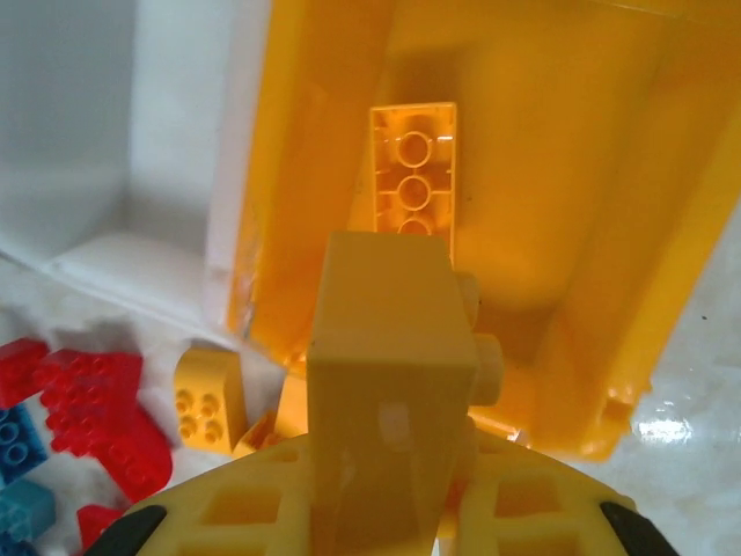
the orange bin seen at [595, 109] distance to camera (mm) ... 169
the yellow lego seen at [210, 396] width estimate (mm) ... 36
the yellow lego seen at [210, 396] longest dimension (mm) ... 55
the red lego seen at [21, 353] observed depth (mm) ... 277
